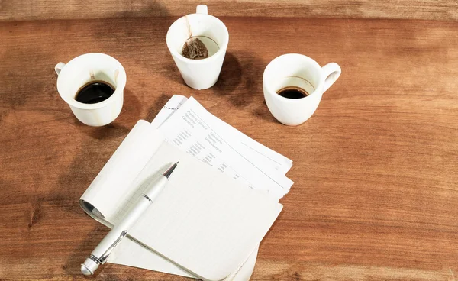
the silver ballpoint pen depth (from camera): 73.1 cm
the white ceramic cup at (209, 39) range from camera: 82.6 cm
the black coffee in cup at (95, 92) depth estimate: 80.3 cm
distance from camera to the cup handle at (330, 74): 80.4 cm
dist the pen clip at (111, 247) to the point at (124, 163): 8.2 cm
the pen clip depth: 72.3 cm
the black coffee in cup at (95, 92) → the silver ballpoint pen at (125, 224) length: 14.9 cm
